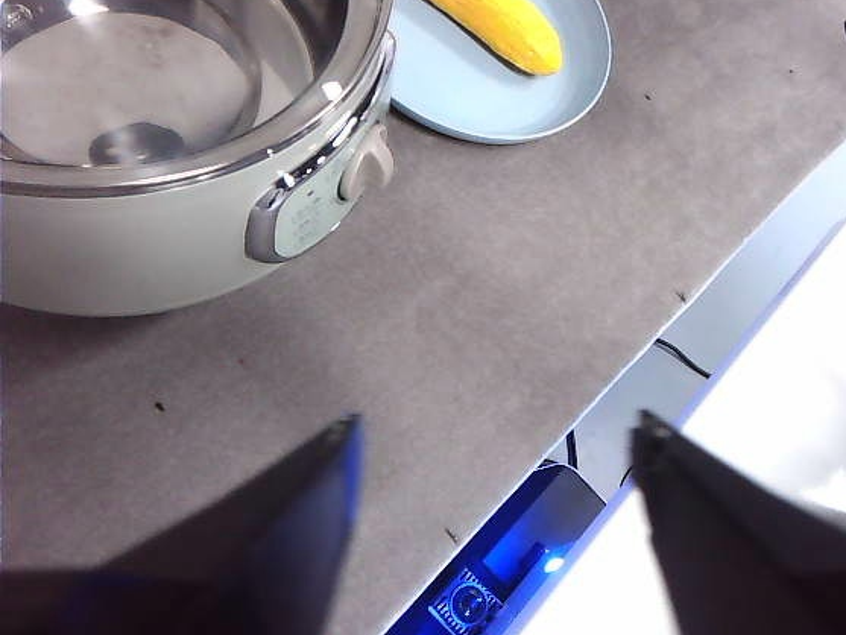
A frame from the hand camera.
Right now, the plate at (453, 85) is 36 centimetres from the gripper tips.
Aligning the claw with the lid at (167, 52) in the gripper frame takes 18 centimetres to the left and 6 centimetres up.
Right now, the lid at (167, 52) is 34 centimetres from the gripper tips.
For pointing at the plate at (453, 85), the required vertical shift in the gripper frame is up.
